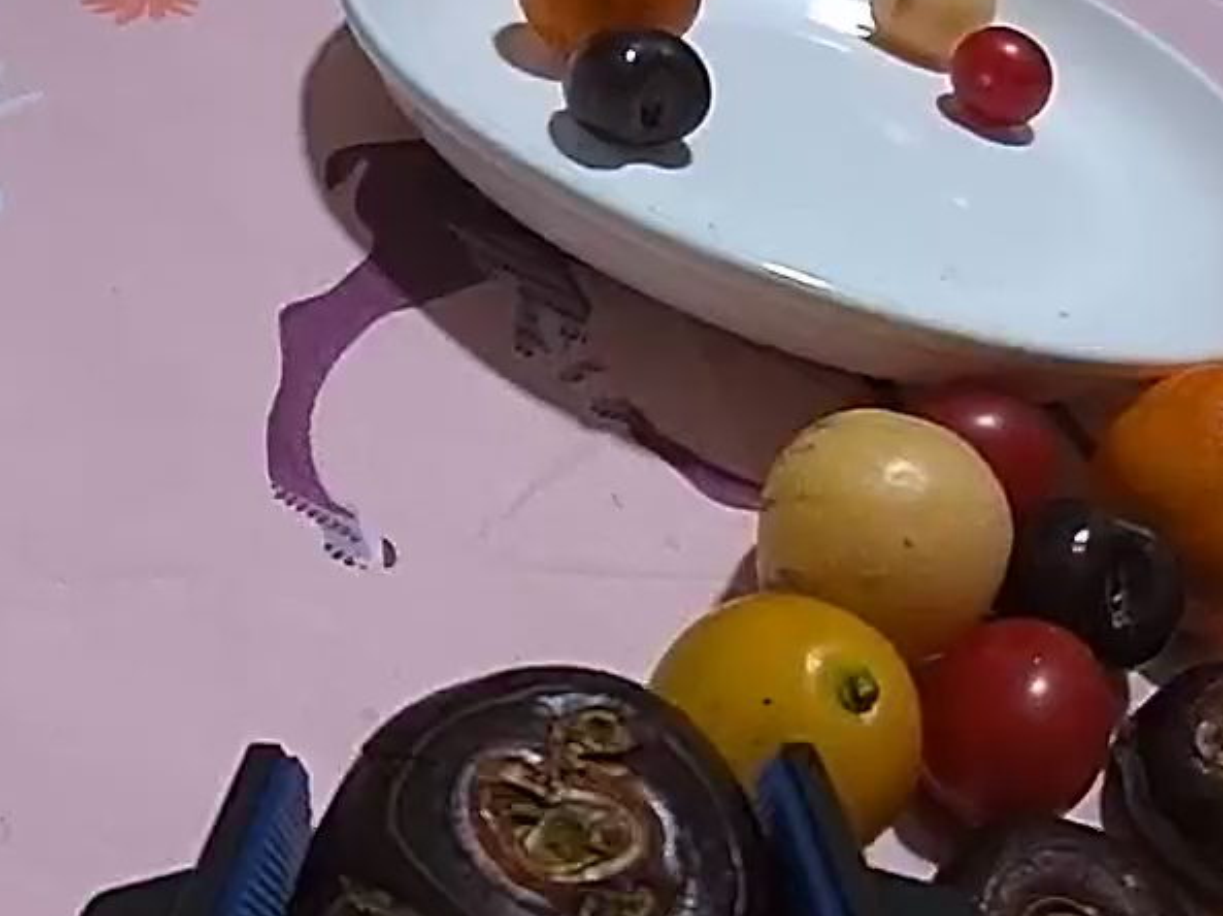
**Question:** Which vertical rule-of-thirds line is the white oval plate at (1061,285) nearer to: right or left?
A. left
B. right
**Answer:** B.

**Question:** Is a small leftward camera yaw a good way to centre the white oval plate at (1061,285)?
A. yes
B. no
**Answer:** B.

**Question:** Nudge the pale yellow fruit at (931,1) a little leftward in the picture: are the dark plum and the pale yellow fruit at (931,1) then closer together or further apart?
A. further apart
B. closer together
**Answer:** B.

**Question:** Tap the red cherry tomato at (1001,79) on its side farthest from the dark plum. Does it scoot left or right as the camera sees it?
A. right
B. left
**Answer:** B.

